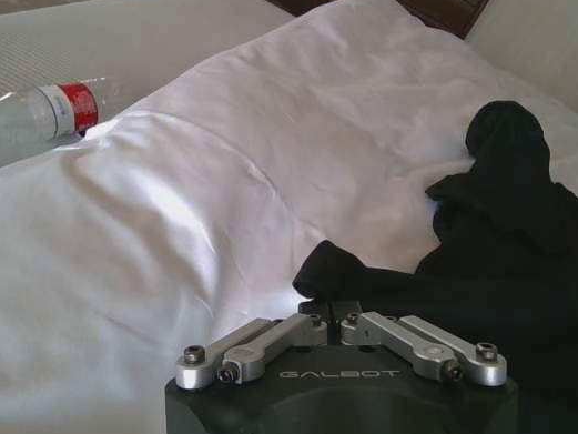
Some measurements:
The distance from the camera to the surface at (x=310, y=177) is 39.3 cm.
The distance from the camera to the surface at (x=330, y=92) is 57.2 cm.
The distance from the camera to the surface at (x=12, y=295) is 20.4 cm.
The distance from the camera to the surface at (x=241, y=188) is 33.5 cm.
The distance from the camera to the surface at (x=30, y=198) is 24.6 cm.
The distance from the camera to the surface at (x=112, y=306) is 23.1 cm.
